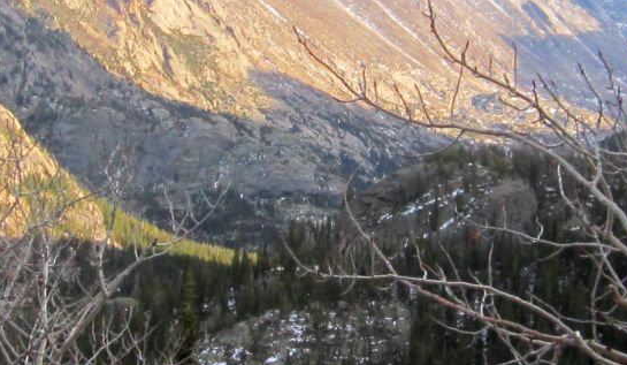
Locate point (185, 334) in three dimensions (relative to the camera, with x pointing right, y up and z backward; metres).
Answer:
(-3.80, -4.52, -24.61)

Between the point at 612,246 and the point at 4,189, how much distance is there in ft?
17.2

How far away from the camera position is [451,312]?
58.6 m

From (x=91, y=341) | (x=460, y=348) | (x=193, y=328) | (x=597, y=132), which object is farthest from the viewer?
(x=460, y=348)

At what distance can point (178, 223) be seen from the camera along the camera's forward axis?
290 inches

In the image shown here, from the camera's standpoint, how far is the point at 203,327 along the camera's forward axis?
69158 mm

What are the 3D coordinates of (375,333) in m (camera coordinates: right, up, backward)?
(5.04, -12.21, -67.06)

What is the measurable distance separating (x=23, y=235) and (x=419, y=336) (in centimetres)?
5942

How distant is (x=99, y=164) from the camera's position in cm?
821

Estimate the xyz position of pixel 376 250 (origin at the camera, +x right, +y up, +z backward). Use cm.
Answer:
(29, -31, -376)

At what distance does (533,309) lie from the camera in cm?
348

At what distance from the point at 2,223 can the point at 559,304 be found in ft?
188

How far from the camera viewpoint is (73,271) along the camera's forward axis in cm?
949

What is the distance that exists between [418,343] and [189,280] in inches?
1416

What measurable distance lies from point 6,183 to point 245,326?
64.3m

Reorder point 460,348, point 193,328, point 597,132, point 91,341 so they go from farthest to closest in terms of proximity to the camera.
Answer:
point 460,348 → point 193,328 → point 91,341 → point 597,132

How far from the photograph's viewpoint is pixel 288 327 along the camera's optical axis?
226 feet

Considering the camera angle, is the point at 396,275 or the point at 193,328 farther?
the point at 193,328

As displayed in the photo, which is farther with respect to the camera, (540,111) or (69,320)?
(69,320)

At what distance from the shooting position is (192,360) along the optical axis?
25728mm

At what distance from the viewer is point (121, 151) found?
826cm

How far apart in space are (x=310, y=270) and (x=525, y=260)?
6709 cm

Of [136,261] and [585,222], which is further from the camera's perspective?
[136,261]
